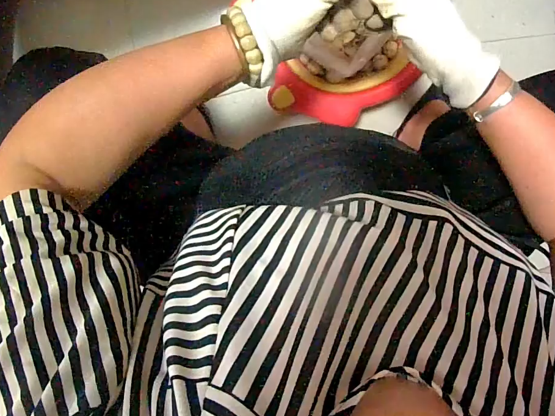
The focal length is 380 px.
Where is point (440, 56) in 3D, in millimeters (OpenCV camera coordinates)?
(133, -125, 271)

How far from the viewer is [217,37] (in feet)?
0.89

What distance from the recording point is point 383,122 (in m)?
0.67

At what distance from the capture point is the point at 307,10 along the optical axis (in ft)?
0.89

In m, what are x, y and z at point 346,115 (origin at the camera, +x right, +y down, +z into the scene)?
(0.109, -0.149, 0.581)

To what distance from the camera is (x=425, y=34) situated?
26.8 cm

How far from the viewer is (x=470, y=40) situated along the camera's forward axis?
0.866 ft

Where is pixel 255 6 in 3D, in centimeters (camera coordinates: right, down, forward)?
(-2.4, -16.5, 27.9)

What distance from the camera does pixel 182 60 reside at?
10.22 inches

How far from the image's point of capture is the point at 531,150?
0.870 feet

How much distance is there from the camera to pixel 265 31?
0.902 feet

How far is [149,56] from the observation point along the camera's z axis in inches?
9.79
